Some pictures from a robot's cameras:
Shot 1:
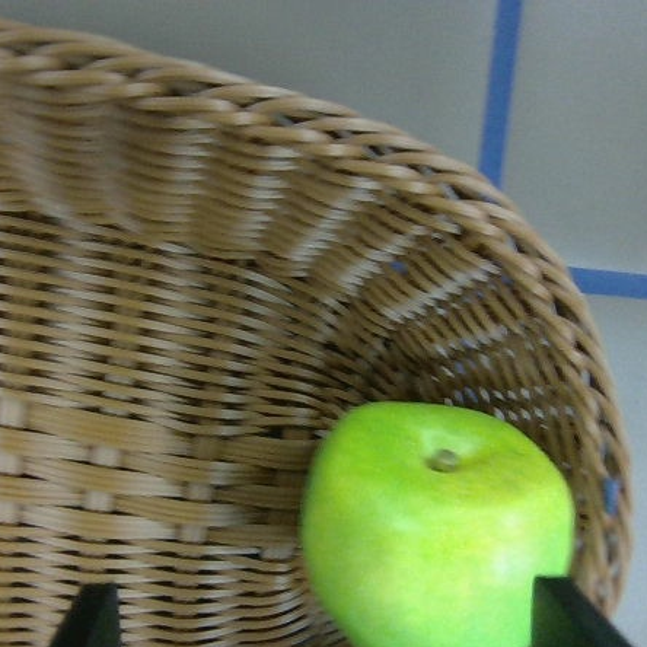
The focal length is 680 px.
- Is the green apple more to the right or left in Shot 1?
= right
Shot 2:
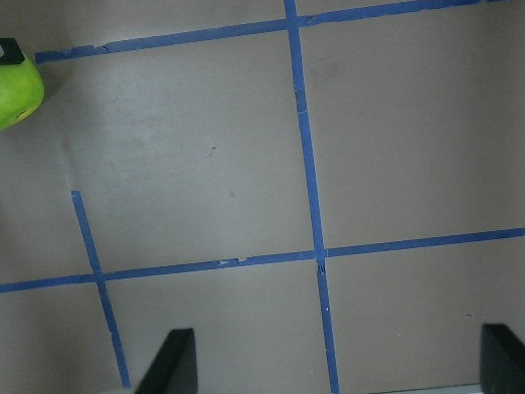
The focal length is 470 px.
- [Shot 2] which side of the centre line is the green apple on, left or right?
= left
